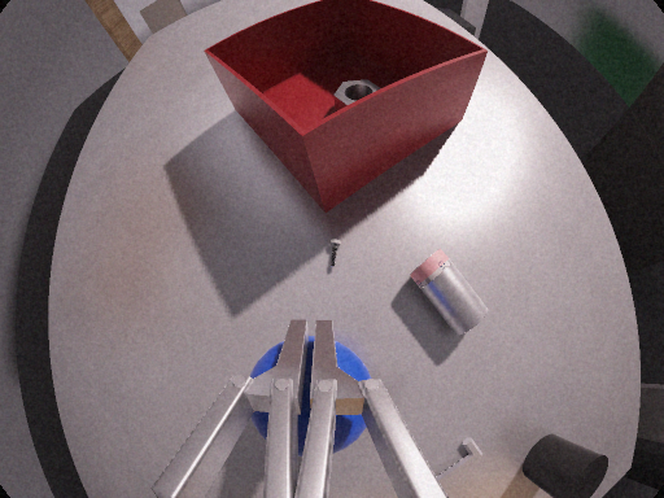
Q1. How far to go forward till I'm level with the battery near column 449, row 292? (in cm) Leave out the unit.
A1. 2.5

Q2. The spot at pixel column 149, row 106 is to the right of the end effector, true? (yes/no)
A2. No

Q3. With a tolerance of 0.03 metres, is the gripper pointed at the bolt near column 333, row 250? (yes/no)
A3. Yes

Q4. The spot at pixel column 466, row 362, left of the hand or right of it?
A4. right

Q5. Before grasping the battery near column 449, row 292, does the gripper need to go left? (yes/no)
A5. No

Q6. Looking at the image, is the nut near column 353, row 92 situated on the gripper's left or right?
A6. right

